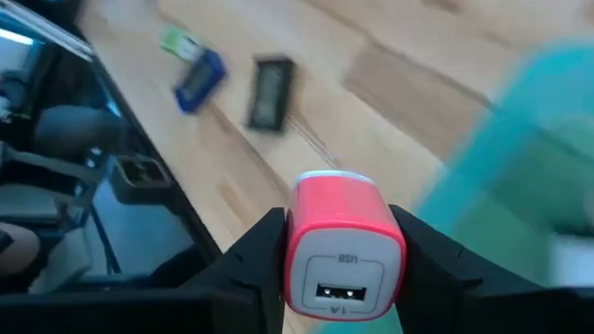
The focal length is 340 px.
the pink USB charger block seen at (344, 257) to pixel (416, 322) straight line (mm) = 22
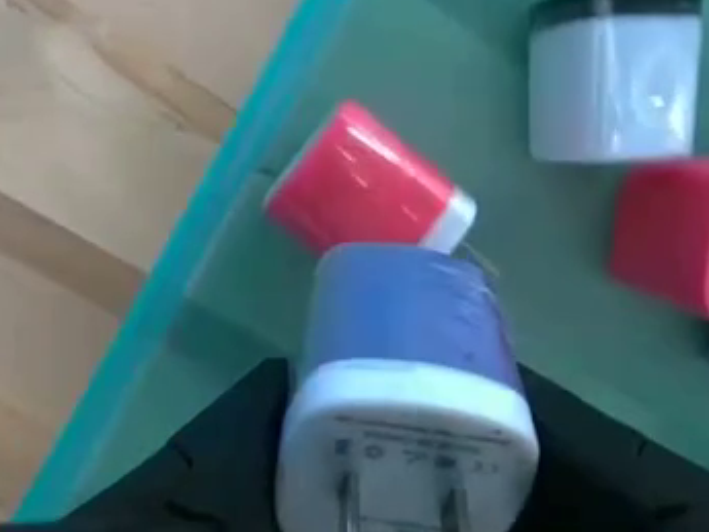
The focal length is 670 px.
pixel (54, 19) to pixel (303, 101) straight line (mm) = 57
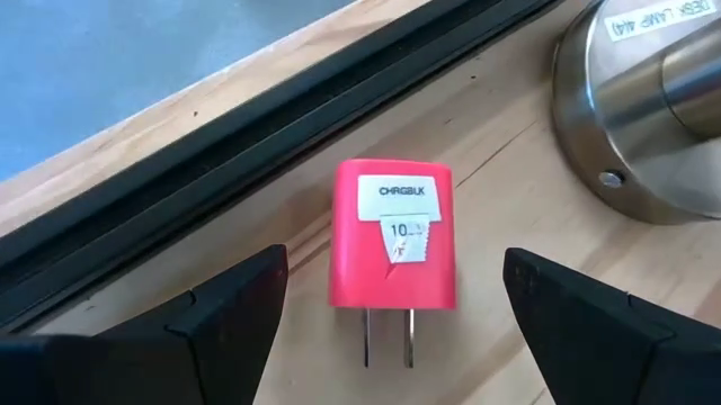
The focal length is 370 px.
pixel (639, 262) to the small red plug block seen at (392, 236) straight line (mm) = 102
